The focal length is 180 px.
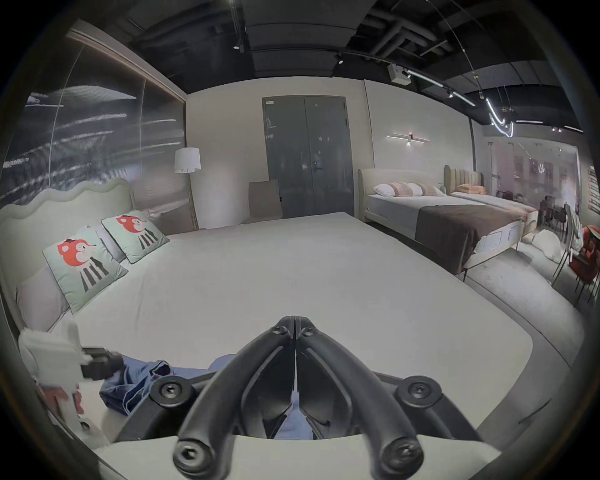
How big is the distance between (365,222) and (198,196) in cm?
296.1

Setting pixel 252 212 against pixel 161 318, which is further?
pixel 252 212

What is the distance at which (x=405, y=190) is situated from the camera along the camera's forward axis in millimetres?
2488

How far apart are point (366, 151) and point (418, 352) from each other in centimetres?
328.5

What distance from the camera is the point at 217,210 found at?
2.79 metres

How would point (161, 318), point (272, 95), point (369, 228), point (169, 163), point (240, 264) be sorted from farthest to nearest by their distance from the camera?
point (272, 95) → point (169, 163) → point (369, 228) → point (240, 264) → point (161, 318)

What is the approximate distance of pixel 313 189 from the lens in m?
2.94

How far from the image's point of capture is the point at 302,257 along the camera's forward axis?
2.290 feet

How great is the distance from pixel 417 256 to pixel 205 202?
10.016ft

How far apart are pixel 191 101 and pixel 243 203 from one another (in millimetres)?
2218

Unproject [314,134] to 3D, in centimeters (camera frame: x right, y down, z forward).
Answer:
(24.1, -178.6, 263.3)

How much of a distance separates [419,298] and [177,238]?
60.93 inches

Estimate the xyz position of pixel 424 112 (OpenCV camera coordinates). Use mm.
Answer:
(2725, -2808, 2560)

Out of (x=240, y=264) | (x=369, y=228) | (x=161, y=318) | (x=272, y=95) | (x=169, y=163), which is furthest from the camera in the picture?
(x=272, y=95)

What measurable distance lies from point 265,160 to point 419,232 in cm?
244.8

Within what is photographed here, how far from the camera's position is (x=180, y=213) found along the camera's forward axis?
224.5 centimetres

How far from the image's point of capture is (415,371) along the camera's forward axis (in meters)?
0.21

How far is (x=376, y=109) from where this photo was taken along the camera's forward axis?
2.53m

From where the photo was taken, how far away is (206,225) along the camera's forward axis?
111.57 inches

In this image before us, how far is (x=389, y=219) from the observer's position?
2.22 metres

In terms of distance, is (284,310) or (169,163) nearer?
(284,310)

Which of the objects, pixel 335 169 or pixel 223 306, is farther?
pixel 335 169

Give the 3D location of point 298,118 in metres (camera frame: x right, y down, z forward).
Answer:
(-0.031, -2.035, 2.513)
